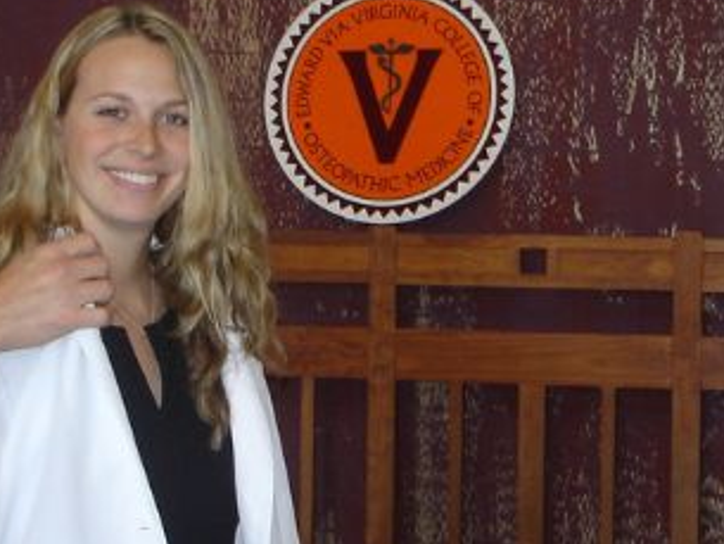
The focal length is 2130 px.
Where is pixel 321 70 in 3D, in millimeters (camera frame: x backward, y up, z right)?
(-4179, 396, -79)

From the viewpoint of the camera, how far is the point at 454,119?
413 cm

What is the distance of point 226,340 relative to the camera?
197 cm

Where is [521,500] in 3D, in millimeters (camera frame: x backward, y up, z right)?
(-3955, -422, 294)

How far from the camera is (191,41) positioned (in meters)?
1.90

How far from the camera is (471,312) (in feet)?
13.7

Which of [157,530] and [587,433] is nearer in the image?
[157,530]

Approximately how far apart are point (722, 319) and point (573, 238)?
0.38m

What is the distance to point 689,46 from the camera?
13.4ft

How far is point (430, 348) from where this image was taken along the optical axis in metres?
4.00

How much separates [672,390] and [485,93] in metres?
0.68

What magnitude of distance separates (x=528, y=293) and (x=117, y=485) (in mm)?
2416

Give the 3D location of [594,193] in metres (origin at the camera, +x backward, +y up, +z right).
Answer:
(-4.12, 0.15, 0.45)

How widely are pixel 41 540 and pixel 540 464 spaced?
2268 millimetres

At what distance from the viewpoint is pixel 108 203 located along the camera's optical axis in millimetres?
1863

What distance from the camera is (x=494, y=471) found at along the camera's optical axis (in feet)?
13.8

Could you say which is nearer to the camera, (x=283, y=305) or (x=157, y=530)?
(x=157, y=530)

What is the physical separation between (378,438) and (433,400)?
0.19m

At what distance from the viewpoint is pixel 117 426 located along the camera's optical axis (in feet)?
5.85

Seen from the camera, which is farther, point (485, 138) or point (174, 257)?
point (485, 138)

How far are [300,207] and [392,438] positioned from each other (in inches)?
19.8
